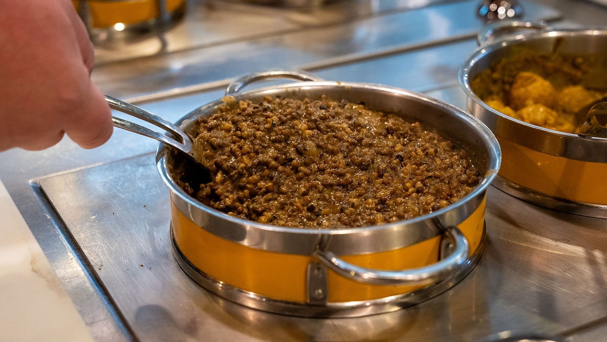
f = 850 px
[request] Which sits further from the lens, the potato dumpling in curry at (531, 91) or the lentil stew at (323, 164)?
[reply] Of the pair the lentil stew at (323, 164) and the potato dumpling in curry at (531, 91), the one farther out is the potato dumpling in curry.
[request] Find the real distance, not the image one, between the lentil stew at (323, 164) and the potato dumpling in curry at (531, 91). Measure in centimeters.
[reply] In the real scene, the lentil stew at (323, 164) and the potato dumpling in curry at (531, 91) are separated by 28.8 centimeters, point to point.
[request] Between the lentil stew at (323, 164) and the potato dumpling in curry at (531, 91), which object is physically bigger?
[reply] Between the potato dumpling in curry at (531, 91) and the lentil stew at (323, 164), the physically larger object is the lentil stew.
